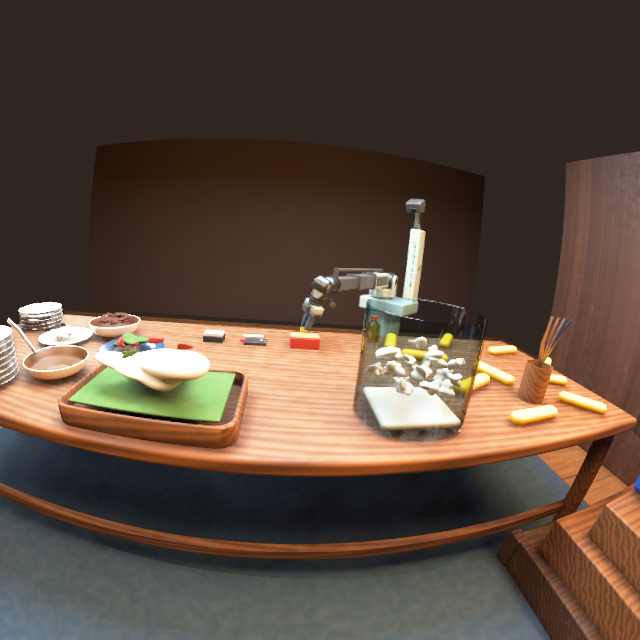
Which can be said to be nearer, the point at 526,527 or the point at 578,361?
the point at 526,527

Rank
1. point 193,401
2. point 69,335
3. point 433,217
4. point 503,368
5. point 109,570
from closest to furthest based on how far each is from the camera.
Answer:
point 193,401, point 109,570, point 69,335, point 503,368, point 433,217

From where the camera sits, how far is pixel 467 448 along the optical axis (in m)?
0.758

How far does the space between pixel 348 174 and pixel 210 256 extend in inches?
92.92

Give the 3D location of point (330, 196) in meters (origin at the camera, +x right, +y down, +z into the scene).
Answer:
(0.153, -1.798, 4.576)

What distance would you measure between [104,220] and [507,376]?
17.974ft

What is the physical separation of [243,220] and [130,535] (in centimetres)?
432.2

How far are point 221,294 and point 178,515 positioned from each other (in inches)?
151.22

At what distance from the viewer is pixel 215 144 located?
420.8cm

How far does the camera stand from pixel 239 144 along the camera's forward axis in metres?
4.250

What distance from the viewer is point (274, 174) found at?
4418mm

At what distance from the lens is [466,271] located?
16.597 ft

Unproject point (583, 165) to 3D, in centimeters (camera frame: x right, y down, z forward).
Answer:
(216.7, -127.0, 189.1)

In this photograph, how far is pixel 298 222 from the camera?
15.174 feet

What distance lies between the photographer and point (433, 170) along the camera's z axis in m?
4.608

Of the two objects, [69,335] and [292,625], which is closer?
[292,625]

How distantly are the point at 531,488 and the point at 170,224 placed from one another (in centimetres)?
515.0

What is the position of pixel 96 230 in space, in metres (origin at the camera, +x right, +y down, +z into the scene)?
(-3.556, -1.424, 4.286)

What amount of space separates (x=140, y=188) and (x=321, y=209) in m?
2.802

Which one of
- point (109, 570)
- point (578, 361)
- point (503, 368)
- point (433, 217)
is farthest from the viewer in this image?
point (433, 217)

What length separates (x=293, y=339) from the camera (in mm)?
1429

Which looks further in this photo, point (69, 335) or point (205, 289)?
point (205, 289)

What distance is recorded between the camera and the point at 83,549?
0.879 meters
